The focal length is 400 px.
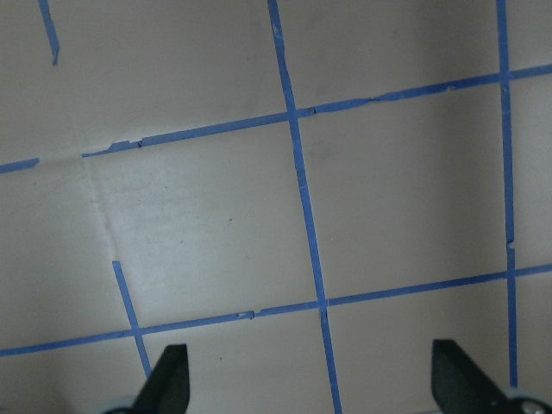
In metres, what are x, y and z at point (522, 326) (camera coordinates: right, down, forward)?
(0.317, 0.155, 0.519)

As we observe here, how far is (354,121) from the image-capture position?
0.456 meters

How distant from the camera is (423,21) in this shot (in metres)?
0.429

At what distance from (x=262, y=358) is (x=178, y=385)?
42.8cm

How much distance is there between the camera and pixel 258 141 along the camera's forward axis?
1.521 ft

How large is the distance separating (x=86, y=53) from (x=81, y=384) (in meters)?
0.432

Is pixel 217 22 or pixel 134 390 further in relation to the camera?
pixel 134 390

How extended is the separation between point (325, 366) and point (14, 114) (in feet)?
1.622

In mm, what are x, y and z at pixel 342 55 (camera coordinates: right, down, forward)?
(71, -166, 439)

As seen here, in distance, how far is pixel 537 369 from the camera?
535 mm

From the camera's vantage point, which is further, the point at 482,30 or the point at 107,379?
the point at 107,379

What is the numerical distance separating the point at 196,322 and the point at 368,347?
9.02 inches

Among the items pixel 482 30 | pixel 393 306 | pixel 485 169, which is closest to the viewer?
pixel 482 30

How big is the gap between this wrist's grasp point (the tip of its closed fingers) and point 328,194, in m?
0.330

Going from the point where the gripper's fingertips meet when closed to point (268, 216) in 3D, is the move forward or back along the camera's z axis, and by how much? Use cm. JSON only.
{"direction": "forward", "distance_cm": 32.6}

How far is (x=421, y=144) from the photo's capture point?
462 mm

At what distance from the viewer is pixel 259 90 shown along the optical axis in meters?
0.449

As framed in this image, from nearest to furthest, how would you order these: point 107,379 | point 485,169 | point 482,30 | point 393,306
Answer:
point 482,30 < point 485,169 < point 393,306 < point 107,379

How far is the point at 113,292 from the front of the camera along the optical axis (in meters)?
0.514

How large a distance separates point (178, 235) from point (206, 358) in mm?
176

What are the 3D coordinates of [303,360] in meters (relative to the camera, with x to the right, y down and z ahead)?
(0.034, 0.204, 0.536)

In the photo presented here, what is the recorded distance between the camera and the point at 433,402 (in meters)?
0.550

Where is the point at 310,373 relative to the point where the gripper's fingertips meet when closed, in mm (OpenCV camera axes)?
(32, 167, 381)

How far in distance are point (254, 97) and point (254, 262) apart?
20.0 cm

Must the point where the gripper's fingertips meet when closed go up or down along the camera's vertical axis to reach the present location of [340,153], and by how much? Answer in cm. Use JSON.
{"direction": "up", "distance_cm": 11.9}

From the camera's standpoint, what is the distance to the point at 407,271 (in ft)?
1.645
